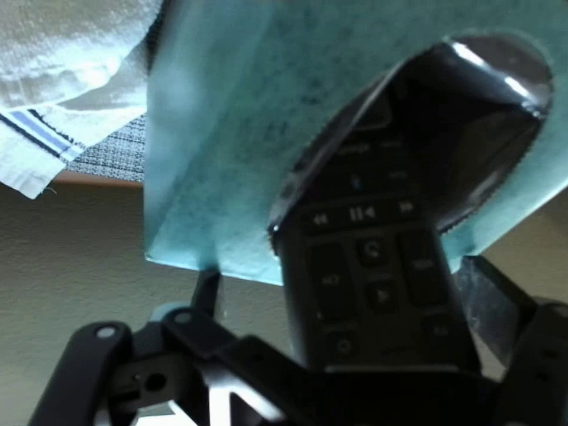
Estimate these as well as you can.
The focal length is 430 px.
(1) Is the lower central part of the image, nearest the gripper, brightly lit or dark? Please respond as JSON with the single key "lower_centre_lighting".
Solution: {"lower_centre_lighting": "dark"}
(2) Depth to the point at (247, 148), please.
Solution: The point at (247, 148) sits about 105 millimetres away.
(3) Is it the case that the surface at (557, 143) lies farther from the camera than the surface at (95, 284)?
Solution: no
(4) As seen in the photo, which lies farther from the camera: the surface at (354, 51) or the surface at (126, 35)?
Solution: That's the surface at (126, 35).
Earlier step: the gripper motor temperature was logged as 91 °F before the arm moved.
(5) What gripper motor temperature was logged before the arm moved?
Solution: 91 °F
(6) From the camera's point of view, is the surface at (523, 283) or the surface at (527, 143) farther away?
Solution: The farther one is the surface at (523, 283).
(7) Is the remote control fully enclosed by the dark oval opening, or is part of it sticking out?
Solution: Part of the remote control is sticking out of the opening.
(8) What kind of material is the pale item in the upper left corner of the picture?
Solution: The pale item in the upper left corner is fabric.
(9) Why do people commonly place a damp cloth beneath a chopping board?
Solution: A damp cloth keeps the chopping board from sliding on the worktop.
